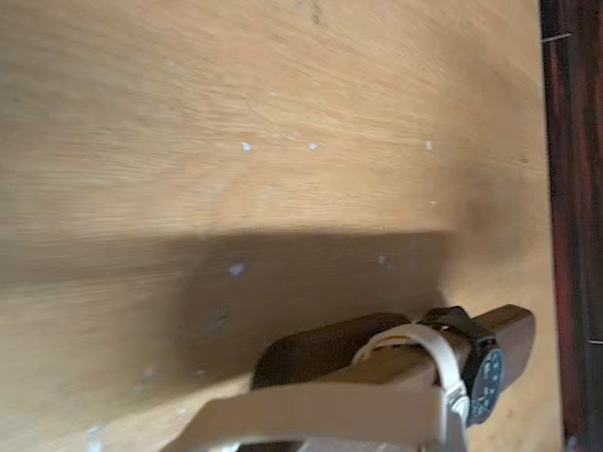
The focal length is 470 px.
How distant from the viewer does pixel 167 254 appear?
0.23m

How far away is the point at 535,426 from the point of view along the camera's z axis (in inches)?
21.99

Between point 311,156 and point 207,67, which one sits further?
point 311,156

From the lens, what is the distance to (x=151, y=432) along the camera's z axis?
0.716 feet

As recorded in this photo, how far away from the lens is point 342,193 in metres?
0.31

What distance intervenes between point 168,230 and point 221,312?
44mm

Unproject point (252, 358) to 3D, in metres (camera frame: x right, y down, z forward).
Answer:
(-0.021, 0.062, 0.254)

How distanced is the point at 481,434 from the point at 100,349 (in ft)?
1.20

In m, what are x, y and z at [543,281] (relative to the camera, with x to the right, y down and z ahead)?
(0.337, 0.075, 0.606)

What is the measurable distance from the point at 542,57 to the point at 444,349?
2.068 ft

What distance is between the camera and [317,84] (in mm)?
296

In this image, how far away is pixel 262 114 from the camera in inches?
10.40

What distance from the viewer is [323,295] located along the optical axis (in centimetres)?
29.2

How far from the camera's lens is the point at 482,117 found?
1.563 feet

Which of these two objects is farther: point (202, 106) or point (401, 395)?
point (202, 106)

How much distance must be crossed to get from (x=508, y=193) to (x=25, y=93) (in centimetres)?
46.6

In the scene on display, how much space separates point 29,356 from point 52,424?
2.4 centimetres

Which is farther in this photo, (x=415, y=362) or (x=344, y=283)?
(x=344, y=283)

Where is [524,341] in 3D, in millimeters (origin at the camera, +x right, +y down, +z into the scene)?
(156, 78, 308)

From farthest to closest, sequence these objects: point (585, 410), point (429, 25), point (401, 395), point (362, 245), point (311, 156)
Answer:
point (585, 410) > point (429, 25) > point (362, 245) > point (311, 156) > point (401, 395)

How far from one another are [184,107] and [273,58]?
2.49 inches

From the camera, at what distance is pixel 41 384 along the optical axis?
193mm

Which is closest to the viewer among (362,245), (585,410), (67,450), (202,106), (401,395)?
(401,395)
